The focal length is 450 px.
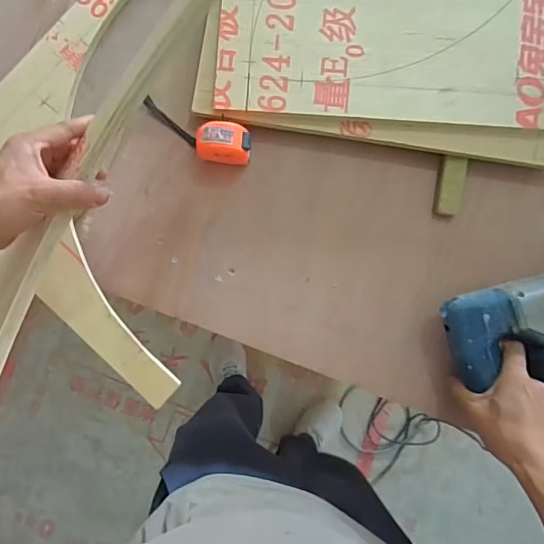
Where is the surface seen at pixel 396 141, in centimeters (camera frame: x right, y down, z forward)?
(15.1, -16.6, 58.5)

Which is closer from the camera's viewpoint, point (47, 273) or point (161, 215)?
point (47, 273)

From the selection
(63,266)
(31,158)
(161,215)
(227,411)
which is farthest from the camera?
(227,411)

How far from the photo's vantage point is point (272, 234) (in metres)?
0.59

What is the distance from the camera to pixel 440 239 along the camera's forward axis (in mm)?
614

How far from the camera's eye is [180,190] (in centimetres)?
57.8

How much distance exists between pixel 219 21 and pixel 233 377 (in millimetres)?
936

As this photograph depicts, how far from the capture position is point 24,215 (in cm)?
34.1

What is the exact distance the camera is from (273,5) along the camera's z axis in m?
0.55

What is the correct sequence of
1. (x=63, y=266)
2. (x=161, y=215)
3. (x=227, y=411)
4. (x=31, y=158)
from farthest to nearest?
(x=227, y=411)
(x=161, y=215)
(x=63, y=266)
(x=31, y=158)

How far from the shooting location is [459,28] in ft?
1.88

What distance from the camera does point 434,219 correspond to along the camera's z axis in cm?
61.1

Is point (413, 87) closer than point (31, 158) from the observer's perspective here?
No

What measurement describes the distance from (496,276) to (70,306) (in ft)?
1.76

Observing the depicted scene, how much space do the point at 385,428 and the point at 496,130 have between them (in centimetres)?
100.0

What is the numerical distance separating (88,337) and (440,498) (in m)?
1.25

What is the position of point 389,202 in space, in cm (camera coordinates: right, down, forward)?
(14.7, -9.2, 60.6)

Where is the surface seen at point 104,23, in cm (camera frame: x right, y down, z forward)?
(-21.7, -32.1, 54.1)

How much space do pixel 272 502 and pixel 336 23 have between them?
1.879ft

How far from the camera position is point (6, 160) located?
0.35 meters

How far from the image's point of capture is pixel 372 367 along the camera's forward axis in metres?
0.60

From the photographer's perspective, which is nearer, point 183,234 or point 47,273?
point 47,273

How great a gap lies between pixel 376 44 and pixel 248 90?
0.17 metres
